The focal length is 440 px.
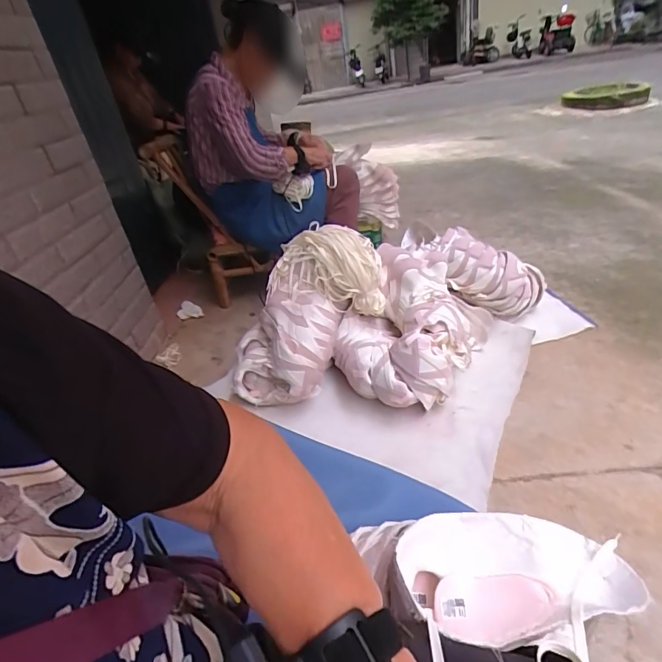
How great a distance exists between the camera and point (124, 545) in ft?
0.72

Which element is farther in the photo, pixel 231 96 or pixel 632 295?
pixel 632 295

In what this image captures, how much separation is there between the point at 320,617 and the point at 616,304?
147.8cm

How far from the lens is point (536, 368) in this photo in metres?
1.19

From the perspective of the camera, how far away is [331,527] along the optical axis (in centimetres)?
27.3

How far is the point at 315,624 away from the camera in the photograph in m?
0.24

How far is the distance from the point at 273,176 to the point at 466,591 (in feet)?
3.70

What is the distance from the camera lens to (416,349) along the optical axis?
967mm

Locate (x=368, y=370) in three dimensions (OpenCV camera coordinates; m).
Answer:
(0.088, 0.093, 1.037)

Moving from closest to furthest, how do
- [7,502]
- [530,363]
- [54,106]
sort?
[7,502], [54,106], [530,363]

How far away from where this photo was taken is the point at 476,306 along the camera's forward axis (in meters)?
1.29

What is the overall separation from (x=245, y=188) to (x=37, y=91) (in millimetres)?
531

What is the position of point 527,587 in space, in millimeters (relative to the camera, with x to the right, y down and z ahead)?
(196, 256, 441)

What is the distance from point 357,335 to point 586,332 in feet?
2.24

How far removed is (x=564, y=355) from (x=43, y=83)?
4.777 ft

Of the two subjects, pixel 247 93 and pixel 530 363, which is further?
pixel 247 93

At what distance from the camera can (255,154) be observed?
1215 millimetres

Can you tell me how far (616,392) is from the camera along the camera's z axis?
1055 mm

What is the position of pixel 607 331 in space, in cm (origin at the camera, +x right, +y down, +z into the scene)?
(80.2, 0.1, 127.8)

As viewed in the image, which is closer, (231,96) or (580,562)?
(580,562)

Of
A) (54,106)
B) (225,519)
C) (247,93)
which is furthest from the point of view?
(247,93)

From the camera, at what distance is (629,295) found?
4.645ft

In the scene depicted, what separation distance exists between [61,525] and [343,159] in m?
1.46
